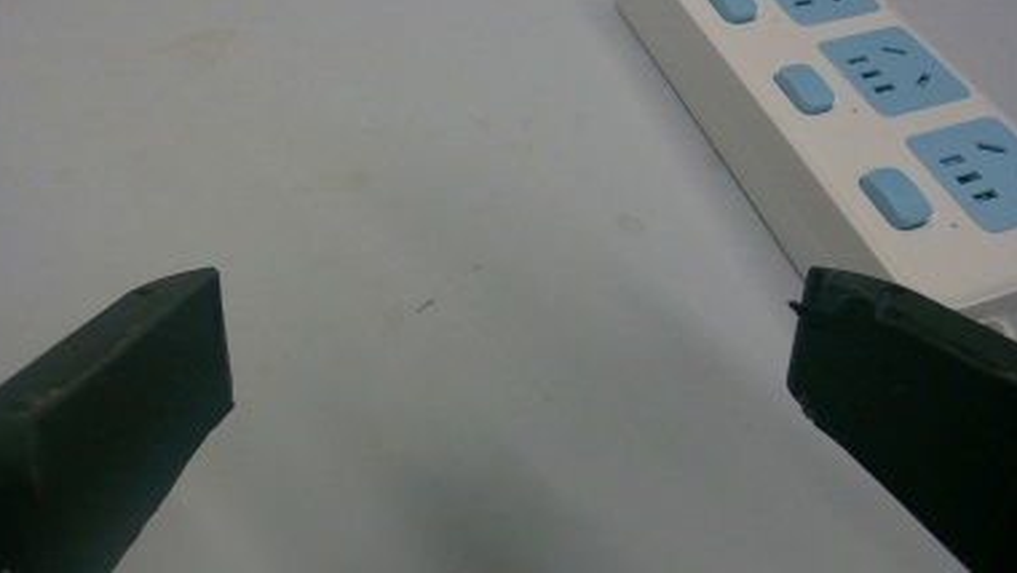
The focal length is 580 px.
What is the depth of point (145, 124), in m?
0.199
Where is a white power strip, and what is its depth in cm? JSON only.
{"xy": [873, 151], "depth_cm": 16.4}
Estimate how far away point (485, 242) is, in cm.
17.9
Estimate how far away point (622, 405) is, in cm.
15.5
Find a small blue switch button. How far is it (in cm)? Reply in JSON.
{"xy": [889, 188], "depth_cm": 15.5}
